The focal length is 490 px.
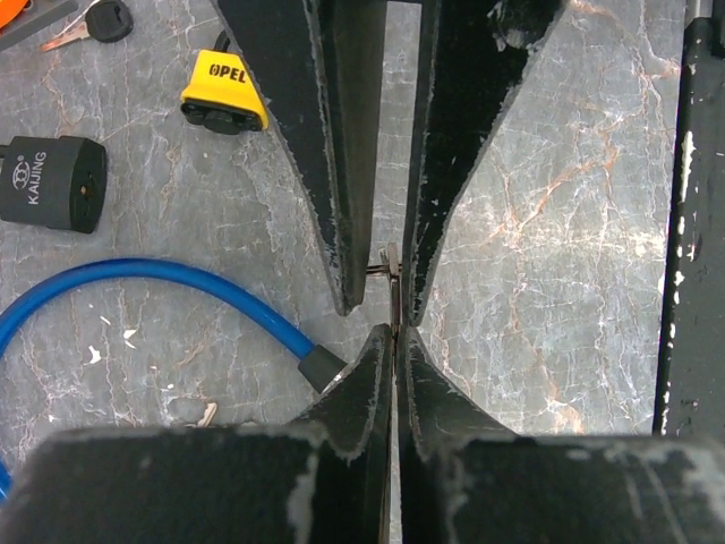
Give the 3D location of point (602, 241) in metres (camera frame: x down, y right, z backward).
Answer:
(-0.019, 0.151, -0.297)

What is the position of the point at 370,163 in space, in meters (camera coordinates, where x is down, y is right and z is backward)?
(-0.025, 0.002, -0.115)

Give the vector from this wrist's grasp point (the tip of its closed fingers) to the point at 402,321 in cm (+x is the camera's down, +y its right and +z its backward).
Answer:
(-0.6, 0.0, 2.4)

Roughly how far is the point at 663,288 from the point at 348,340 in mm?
200

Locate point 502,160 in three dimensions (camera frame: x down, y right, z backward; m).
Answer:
(-0.071, 0.089, -0.306)

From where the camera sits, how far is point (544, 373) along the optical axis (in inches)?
11.59

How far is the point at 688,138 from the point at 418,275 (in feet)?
0.941

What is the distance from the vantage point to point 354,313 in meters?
0.307

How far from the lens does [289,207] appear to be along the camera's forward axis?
0.316 m

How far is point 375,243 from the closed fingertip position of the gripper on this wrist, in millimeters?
164

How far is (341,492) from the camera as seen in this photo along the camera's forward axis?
0.148 feet

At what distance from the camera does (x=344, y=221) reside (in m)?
0.101

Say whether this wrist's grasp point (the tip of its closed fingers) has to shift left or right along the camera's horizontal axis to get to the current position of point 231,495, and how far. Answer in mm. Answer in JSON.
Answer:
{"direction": "left", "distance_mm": 18}

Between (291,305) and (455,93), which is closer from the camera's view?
(455,93)

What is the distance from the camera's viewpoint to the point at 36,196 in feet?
0.988

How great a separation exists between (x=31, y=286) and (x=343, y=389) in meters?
0.310

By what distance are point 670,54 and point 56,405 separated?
45.1 centimetres

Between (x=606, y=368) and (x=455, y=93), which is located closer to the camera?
(x=455, y=93)

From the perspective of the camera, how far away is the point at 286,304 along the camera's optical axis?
0.311 metres

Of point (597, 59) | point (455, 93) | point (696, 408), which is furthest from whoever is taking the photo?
point (597, 59)

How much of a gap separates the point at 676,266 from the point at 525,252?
0.096 meters

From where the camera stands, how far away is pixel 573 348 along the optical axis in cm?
29.4

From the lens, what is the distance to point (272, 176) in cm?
31.8

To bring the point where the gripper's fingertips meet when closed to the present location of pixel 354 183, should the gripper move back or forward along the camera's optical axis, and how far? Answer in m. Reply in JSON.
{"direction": "back", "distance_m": 0.049}

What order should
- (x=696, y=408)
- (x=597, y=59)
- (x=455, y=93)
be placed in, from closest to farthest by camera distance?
1. (x=455, y=93)
2. (x=696, y=408)
3. (x=597, y=59)

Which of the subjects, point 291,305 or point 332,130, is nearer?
point 332,130

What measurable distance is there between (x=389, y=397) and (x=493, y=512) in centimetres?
6.6
